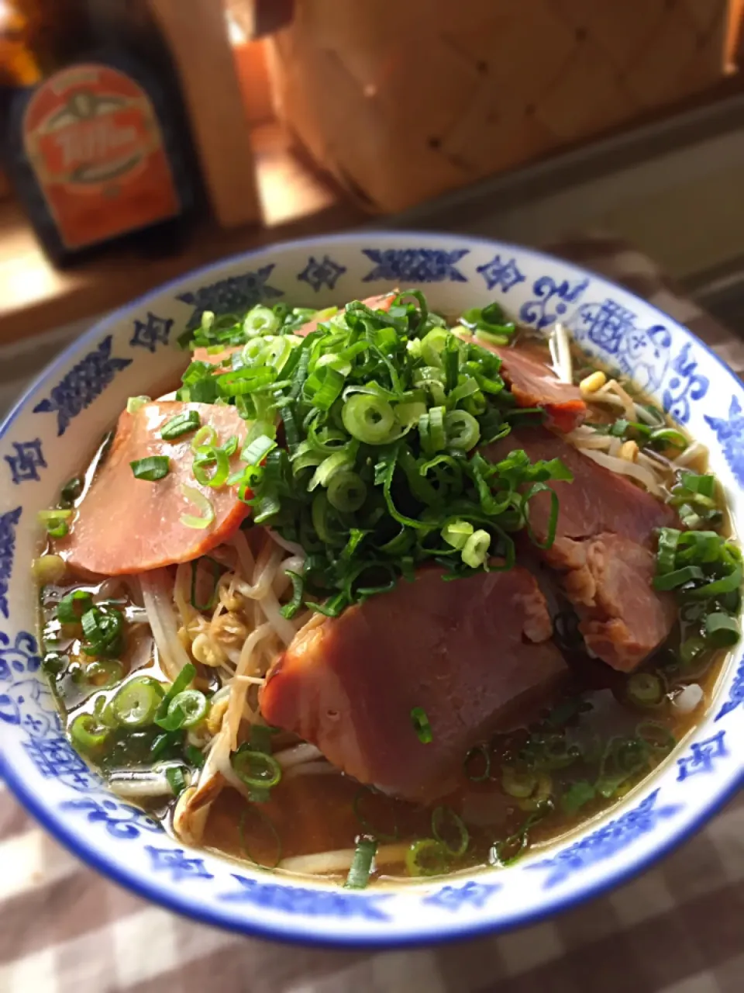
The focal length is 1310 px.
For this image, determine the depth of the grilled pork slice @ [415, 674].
35.7 cm
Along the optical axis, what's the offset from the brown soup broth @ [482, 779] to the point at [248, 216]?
15.0 cm
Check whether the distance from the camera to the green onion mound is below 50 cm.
yes
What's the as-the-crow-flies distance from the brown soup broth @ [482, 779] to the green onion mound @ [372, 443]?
9.8 cm
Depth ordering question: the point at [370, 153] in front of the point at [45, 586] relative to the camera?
no
